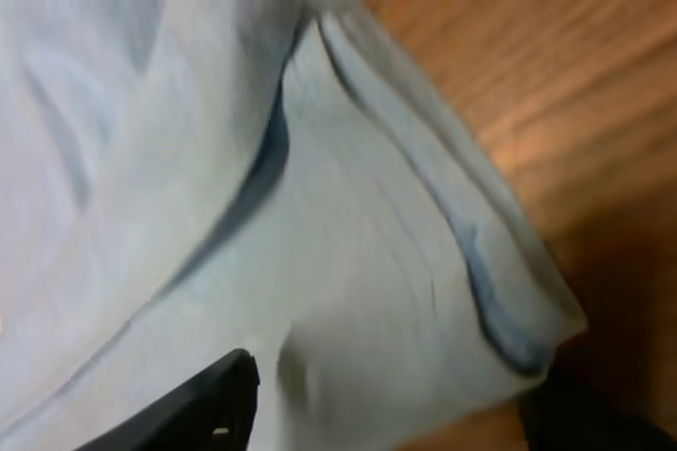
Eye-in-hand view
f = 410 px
Seen from the gripper's frame, the fingertips reach the grey-beige garment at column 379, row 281 by moving 2 millimetres to the left, 13 millimetres up and 19 millimetres forward.
